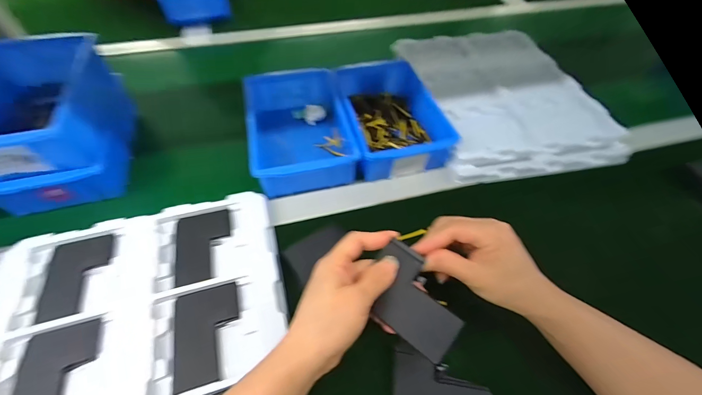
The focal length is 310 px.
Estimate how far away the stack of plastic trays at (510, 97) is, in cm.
55.3
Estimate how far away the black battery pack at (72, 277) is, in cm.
33.9
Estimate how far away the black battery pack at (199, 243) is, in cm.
36.2
